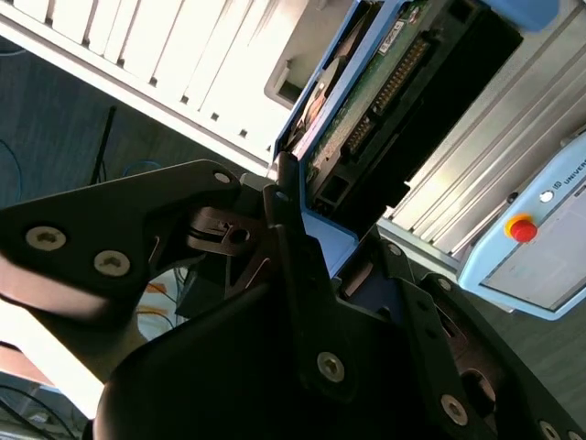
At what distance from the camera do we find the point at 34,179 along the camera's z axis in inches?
55.85

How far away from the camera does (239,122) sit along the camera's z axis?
44.9 centimetres

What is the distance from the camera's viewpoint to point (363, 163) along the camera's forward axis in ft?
0.426

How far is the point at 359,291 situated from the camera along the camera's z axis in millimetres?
126

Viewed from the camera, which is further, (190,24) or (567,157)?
(567,157)

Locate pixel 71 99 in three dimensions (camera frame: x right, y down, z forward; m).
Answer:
(-0.769, -0.412, 1.250)

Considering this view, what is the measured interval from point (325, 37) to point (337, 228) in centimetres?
32.3

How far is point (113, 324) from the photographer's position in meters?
0.070

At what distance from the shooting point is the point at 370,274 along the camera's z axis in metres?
0.125

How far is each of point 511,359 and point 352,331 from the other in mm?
49

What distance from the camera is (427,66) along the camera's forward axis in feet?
0.374

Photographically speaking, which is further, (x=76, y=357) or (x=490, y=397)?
(x=490, y=397)

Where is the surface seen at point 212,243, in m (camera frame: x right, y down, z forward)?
(-0.025, 0.008, 0.114)

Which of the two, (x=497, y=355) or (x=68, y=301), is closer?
(x=68, y=301)

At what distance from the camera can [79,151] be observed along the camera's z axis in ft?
4.444

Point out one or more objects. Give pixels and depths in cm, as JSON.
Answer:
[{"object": "disk", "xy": [385, 82], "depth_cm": 12.0}]

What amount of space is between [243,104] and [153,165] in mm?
1053

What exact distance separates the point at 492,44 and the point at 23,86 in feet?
5.061
